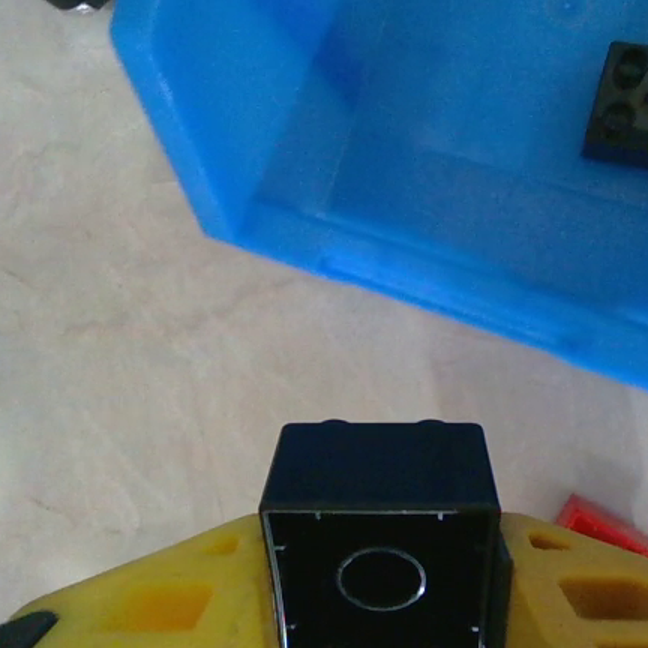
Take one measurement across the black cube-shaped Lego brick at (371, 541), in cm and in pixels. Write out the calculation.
Actual size ≈ 3.2 cm
Opposite edges: (266, 541), (497, 541)
Size in the image = 497 − 266 = 231 px
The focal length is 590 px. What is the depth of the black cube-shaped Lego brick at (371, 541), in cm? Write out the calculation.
Distance = focal length × actual size ÷ size in the image = 590 × 3.2 ÷ 231 = 8.2 cm
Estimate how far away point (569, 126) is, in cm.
20.2
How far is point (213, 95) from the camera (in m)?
0.145
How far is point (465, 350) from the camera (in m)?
0.215
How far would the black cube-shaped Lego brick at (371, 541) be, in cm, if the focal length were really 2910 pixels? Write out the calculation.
Distance = focal length × actual size ÷ size in the image = 2910 × 3.2 ÷ 231 = 40.3 cm
